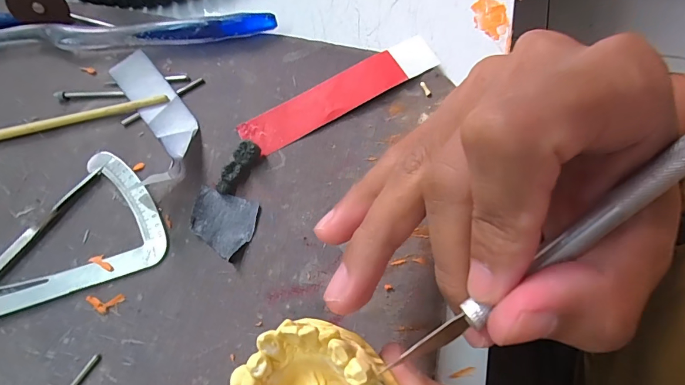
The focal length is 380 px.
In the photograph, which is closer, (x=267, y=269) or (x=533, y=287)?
(x=533, y=287)

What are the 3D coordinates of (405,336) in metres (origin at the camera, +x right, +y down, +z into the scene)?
(0.025, 0.058, 0.154)

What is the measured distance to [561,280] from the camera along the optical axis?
0.09m

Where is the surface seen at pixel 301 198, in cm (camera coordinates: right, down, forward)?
(-1.8, 0.3, 17.4)

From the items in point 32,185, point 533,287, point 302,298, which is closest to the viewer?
point 533,287

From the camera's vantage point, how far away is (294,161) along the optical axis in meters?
0.18

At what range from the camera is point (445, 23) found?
0.20 m

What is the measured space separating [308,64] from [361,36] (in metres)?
0.03

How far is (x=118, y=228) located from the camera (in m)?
0.17

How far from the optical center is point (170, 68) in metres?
0.20

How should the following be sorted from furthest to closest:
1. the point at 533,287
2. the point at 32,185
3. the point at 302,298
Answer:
the point at 32,185, the point at 302,298, the point at 533,287

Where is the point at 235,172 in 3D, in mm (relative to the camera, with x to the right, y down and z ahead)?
(-48, -9, 173)

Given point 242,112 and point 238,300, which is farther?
point 242,112

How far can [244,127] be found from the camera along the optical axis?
0.607 feet

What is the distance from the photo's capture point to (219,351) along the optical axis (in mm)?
156

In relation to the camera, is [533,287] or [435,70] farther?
[435,70]

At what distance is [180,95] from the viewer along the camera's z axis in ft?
0.63

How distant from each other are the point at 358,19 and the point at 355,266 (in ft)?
0.48

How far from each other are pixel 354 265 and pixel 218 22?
147mm

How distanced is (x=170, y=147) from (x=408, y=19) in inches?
5.41

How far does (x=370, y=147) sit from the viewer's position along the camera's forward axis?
18.1 centimetres

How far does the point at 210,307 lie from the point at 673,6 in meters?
1.65

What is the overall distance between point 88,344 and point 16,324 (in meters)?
0.03
